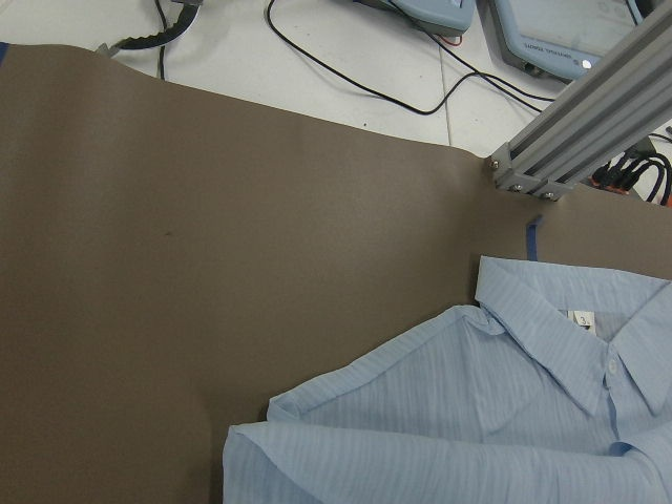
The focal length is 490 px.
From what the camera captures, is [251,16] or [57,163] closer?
[57,163]

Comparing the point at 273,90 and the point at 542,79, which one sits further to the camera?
the point at 542,79

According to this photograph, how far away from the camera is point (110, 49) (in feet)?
1.457

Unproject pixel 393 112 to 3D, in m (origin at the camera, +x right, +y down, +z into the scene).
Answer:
(0.064, -0.161, 0.555)

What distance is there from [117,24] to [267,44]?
0.489 feet

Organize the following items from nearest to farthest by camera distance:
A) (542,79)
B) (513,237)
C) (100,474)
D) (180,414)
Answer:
(100,474) < (180,414) < (513,237) < (542,79)

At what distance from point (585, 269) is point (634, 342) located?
69 millimetres

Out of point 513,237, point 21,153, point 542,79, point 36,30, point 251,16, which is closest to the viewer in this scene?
point 21,153

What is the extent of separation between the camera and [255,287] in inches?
11.96

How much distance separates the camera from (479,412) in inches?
12.66

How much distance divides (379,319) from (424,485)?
10.4 centimetres

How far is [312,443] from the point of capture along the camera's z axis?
25.3 cm

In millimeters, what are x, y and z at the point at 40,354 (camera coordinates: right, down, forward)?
(-151, 51, 249)

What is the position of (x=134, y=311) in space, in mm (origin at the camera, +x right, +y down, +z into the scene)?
(-113, 32, 273)

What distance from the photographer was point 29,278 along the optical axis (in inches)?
10.27

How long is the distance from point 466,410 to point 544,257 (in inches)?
6.00

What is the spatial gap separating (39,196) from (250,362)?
15.4 centimetres

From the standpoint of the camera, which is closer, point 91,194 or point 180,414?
point 180,414

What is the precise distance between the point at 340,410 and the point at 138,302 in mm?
133

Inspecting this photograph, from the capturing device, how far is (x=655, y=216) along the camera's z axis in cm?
47.2

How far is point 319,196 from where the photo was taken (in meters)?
0.347

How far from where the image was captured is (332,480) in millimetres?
251

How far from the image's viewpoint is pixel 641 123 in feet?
1.099
